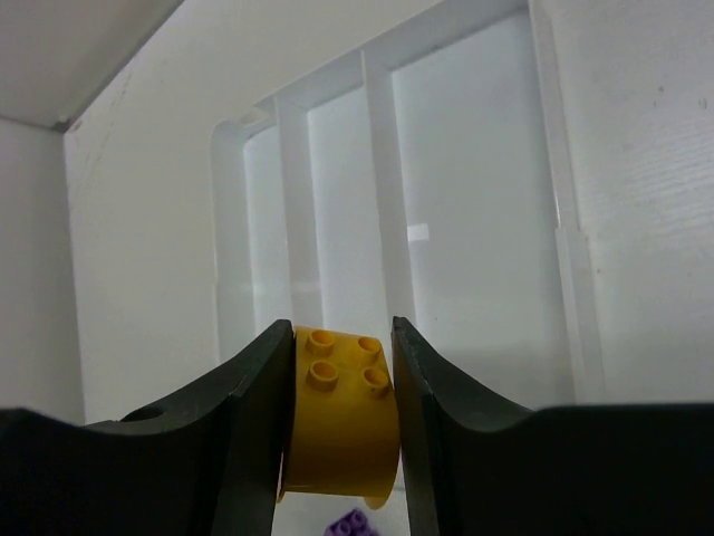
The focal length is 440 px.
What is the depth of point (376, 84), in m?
0.28
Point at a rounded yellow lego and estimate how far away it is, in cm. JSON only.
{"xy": [340, 441], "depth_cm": 11.7}
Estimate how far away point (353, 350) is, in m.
0.14
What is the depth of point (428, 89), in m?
0.28
